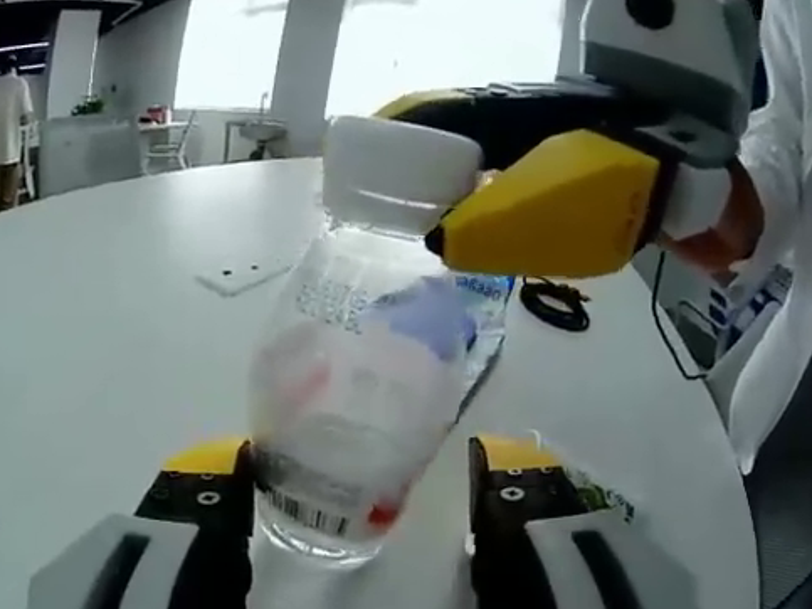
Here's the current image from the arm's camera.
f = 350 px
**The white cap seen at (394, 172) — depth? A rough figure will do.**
6 centimetres

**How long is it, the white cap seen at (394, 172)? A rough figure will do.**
3 centimetres

